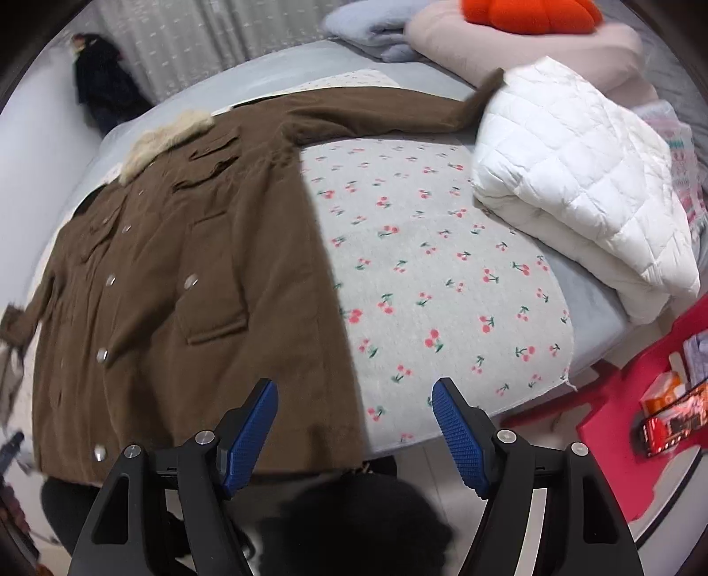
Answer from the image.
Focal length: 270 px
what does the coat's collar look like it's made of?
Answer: Fluffy fleece or faux fur
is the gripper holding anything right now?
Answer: No, it's empty
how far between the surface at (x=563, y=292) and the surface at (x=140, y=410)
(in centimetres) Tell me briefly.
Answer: I get 38.5 cm.
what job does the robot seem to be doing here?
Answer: It looks like it's about to fold a coat laid out on a bed.
